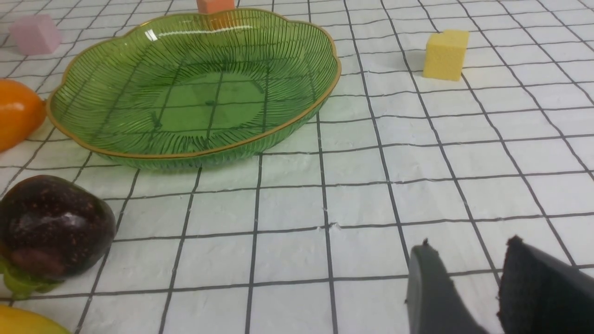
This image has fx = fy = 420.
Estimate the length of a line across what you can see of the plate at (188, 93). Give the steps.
Physical size ≈ 23.7 cm
Edge pixels: (46, 102), (339, 77)
Size in pixels = √((339 − 46)² + (102 − 77)²) = 294 px
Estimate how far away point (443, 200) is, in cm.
28.8
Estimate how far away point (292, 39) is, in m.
0.434
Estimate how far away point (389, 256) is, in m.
0.257
